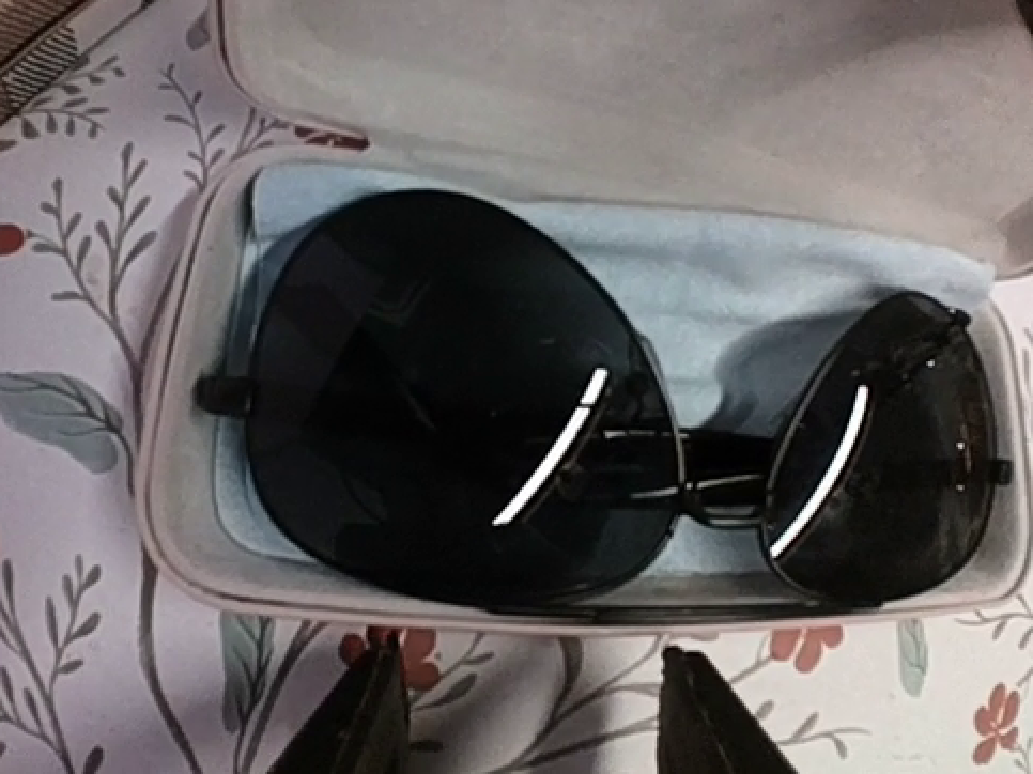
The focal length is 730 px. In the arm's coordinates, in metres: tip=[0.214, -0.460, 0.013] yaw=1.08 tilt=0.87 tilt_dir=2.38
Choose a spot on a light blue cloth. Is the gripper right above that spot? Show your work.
Light blue cloth: at (738, 298)
Where the gripper would land: (514, 676)
Error right in the picture ≈ 0.035 m
Error up in the picture ≈ 0.060 m
Picture right, in the arm's axes = (cos(yaw), sin(yaw)) = (cos(1.08), sin(1.08)) = (0.471, 0.882)
Picture up, in the arm's axes = (-sin(yaw), cos(yaw)) = (-0.882, 0.471)
Move = error right · picture right + error up · picture up = 0.035 · (0.471, 0.882) + 0.060 · (-0.882, 0.471) = (-0.036, 0.059) m
Target = tip + move = (0.214, -0.460) + (-0.036, 0.059) = (0.178, -0.401) m
Length of the move = √((-0.036)² + 0.059²) = 0.069 m
Lined up (within 0.02 m)? 0.069 ≥ 0.02, so no
